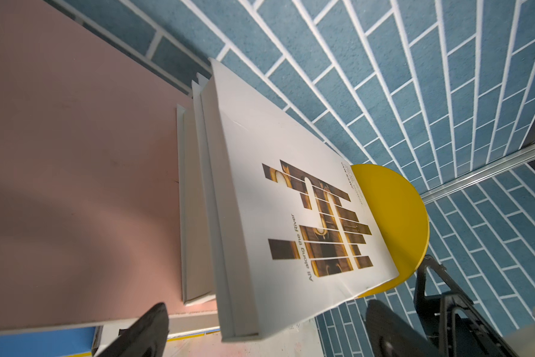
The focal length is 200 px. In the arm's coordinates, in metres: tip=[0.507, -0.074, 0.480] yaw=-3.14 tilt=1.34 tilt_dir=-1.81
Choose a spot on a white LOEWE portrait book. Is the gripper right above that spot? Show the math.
White LOEWE portrait book: at (287, 229)
Going straight down, the gripper lands at: (264, 310)
Gap right in the picture ≈ 0.015 m
Gap up in the picture ≈ 0.045 m
Picture right, in the arm's axes = (cos(yaw), sin(yaw)) = (cos(-3.14), sin(-3.14)) = (-1.000, -0.002)
Picture up, in the arm's axes = (-sin(yaw), cos(yaw)) = (0.002, -1.000)
Move = gap right · picture right + gap up · picture up = 0.015 · (-1.000, -0.002) + 0.045 · (0.002, -1.000) = (-0.015, -0.045) m
New position = tip + move = (0.507, -0.074) + (-0.015, -0.045) = (0.492, -0.119) m
Length of the move = √((-0.015)² + (-0.045)²) = 0.047 m
Lined up (within 0.02 m)? 0.047 ≥ 0.02, so no
